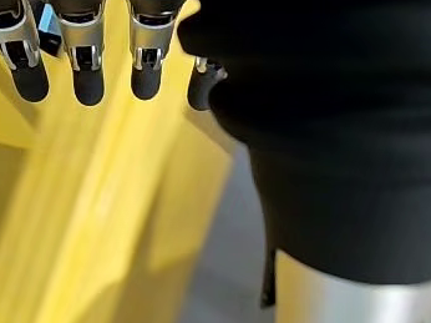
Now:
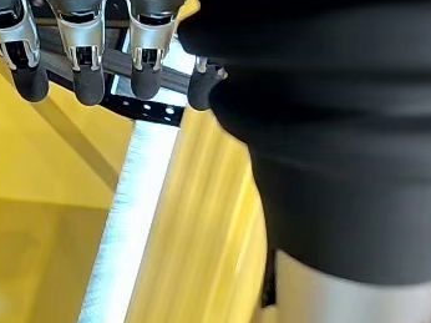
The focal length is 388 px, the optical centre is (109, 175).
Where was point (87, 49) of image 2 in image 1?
on the gripper
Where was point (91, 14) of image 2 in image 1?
on the gripper
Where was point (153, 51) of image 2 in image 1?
on the gripper
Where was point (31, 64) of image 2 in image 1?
on the gripper
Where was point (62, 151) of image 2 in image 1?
out of view
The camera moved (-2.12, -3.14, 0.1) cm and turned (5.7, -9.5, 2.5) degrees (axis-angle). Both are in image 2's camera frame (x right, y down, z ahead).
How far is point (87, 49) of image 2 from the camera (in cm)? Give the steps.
Match in image 1: it moves with the camera, so can't triangulate
Estimated depth ~ 15.2 cm
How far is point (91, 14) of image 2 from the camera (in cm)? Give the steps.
Match in image 1: it moves with the camera, so can't triangulate
Estimated depth ~ 13.3 cm
